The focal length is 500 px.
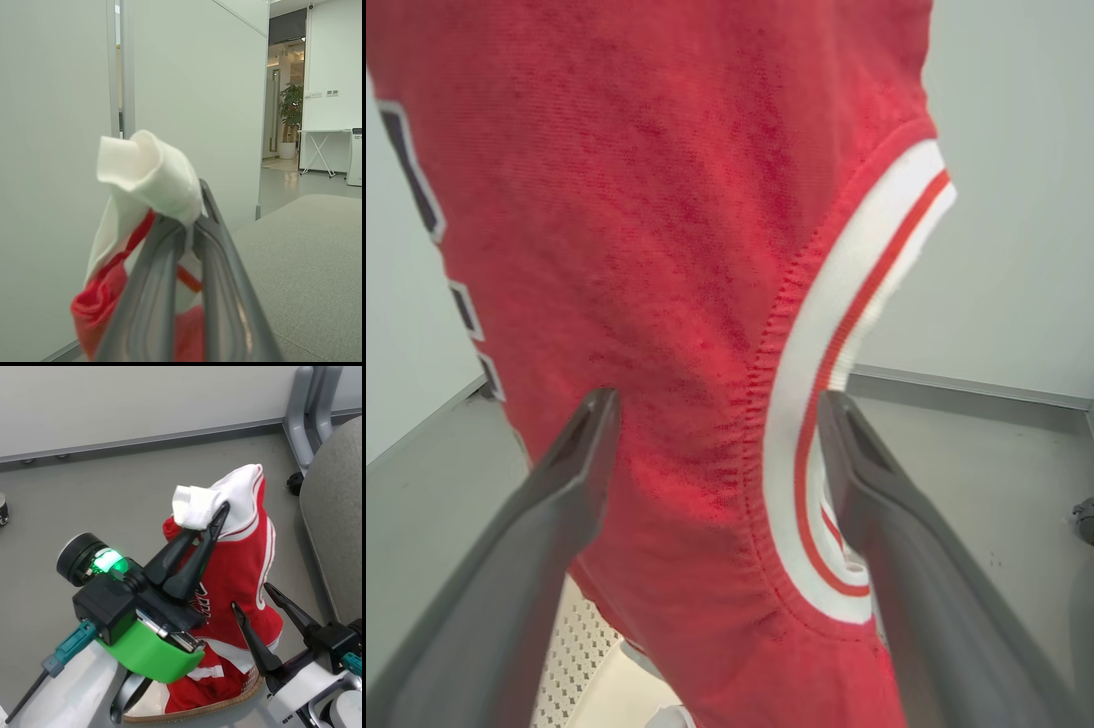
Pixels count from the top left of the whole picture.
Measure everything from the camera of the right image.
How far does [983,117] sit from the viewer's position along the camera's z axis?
55.3cm

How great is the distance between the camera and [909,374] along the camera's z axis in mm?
757

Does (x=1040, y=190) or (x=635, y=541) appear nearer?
(x=635, y=541)

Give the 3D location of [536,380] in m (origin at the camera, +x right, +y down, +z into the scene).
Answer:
(-0.047, 0.004, 0.117)

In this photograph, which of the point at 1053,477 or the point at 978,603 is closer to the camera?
the point at 978,603

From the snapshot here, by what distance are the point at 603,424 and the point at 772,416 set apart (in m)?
0.04

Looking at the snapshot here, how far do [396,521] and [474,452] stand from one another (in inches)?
5.90

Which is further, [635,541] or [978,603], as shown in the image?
[635,541]

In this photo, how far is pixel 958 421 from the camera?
77.0cm

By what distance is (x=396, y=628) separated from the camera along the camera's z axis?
0.53 m

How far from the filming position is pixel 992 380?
716 millimetres

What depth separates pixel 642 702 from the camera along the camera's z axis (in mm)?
469

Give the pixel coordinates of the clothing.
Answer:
(660, 204)

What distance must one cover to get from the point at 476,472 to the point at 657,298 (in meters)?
0.77

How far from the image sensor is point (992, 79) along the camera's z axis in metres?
0.53

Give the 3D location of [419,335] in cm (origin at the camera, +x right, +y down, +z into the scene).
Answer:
(-45.1, -4.1, 69.2)

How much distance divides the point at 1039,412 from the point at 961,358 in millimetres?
172

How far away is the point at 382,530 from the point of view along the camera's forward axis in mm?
655
